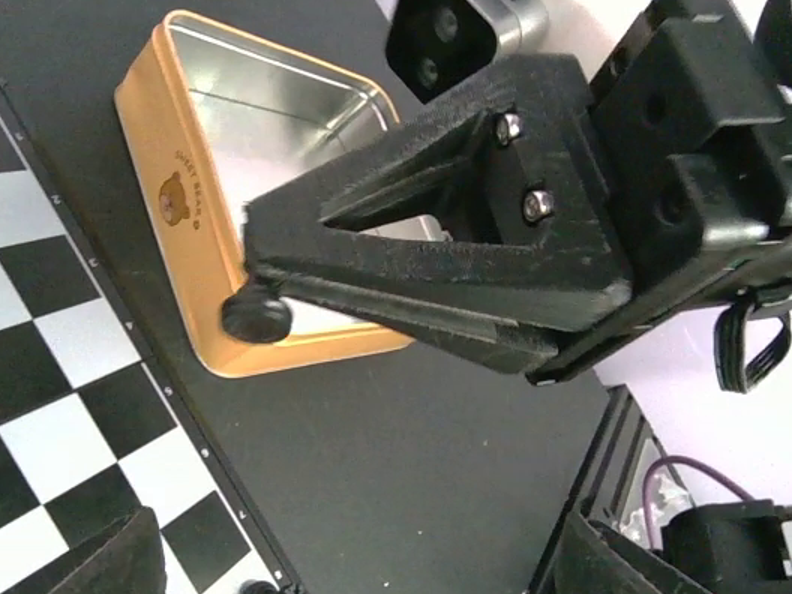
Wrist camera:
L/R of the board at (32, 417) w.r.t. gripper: Left
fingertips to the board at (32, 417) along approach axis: 0.108 metres
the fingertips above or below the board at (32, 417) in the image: Below
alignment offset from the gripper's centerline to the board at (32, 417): 0.122 metres to the left, then 0.045 metres down
